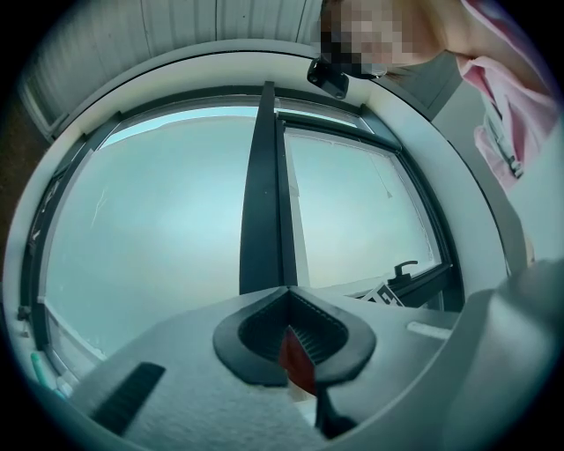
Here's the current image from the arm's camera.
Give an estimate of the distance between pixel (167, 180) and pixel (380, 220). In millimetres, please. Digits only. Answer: 881
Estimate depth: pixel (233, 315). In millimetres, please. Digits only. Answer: 64
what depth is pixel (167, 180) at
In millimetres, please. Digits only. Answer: 419
